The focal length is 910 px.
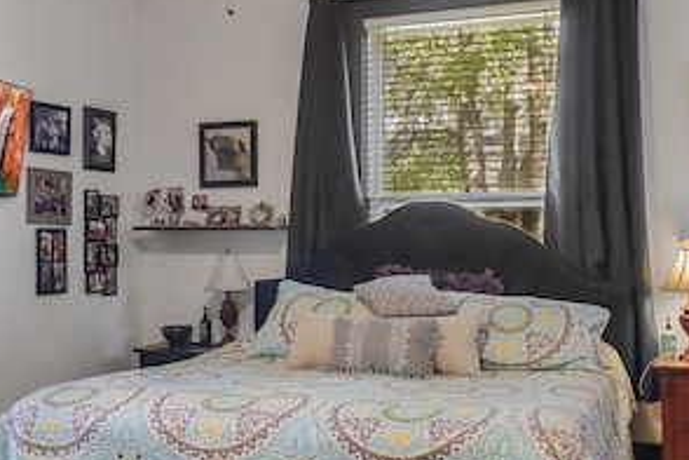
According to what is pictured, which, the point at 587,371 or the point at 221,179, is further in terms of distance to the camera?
the point at 221,179

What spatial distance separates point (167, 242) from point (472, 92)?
1.92 meters

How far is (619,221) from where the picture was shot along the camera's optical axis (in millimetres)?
4151

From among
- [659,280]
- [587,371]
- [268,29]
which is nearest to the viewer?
[587,371]

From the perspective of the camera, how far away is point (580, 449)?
2.47 m

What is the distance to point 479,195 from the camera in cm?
459

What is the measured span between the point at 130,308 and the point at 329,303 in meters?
1.60

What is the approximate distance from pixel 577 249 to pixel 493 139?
0.74m

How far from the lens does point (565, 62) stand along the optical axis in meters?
4.30

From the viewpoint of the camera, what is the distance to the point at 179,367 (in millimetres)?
3675

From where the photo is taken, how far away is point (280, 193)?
495 cm

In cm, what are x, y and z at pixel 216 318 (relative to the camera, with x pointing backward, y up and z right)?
(-506, -49, -72)

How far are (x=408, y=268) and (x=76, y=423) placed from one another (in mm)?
2054

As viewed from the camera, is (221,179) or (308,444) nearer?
(308,444)

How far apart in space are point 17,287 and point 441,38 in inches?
96.8

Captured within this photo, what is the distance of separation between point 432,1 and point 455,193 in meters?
0.99

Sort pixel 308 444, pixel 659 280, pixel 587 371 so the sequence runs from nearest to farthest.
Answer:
pixel 308 444
pixel 587 371
pixel 659 280

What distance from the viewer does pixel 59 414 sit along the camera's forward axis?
289 cm

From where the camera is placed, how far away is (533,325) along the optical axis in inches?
146

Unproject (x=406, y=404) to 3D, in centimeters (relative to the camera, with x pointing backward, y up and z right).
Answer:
(-273, -53, 19)

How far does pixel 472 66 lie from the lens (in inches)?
183

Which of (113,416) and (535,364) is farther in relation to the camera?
(535,364)

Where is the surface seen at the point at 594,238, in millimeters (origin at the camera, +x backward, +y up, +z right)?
(-4188, -39, 1150)
